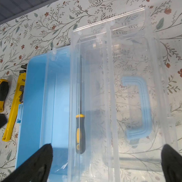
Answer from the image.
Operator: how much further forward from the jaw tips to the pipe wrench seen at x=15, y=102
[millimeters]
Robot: 245 millimeters
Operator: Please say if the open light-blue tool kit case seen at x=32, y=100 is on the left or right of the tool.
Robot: left
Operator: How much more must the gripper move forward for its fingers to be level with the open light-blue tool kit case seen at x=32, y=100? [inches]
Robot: 6.7 inches
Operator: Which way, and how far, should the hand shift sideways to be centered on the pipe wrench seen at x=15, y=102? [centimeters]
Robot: left: 28.7 centimeters
